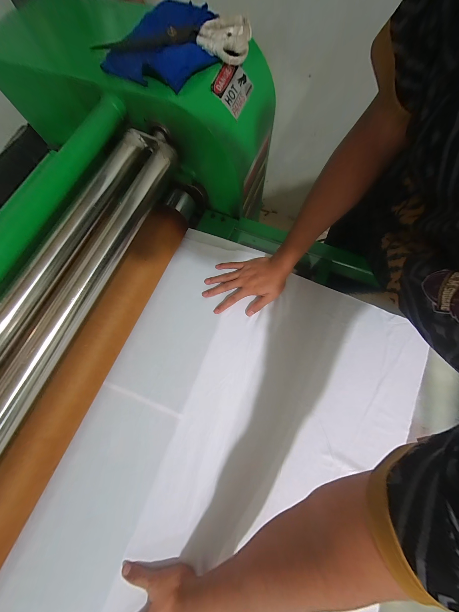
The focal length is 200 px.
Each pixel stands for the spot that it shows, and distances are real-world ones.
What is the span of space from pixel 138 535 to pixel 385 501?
44.1 centimetres

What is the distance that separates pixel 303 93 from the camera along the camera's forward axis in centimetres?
85.6

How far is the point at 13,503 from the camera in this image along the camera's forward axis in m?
0.341

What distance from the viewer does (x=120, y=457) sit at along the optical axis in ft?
1.273

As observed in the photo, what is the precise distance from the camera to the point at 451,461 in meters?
0.164

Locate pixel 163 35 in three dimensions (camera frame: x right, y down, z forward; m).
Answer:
(-0.115, -0.470, 0.342)

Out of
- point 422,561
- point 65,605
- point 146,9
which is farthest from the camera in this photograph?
point 146,9

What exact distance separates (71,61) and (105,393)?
108.3cm

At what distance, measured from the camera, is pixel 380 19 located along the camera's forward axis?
618 mm

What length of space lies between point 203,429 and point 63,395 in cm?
27.9

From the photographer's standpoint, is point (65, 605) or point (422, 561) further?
point (65, 605)

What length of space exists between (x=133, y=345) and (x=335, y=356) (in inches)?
18.29

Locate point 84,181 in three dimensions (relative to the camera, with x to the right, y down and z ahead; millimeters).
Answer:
(-256, -220, 349)

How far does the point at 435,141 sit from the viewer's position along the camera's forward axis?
19.8 cm

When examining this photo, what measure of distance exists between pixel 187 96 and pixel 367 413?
711mm

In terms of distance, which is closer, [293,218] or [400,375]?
[400,375]

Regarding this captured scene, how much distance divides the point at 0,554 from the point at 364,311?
84.2 centimetres

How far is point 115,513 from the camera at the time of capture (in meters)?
0.372

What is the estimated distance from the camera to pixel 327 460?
0.400 metres

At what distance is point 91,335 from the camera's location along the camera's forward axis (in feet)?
1.291

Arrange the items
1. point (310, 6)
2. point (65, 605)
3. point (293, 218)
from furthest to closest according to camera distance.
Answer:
point (293, 218)
point (310, 6)
point (65, 605)

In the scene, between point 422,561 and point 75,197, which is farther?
point 75,197

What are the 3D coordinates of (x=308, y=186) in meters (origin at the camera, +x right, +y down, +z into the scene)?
(0.530, -0.800, 1.318)
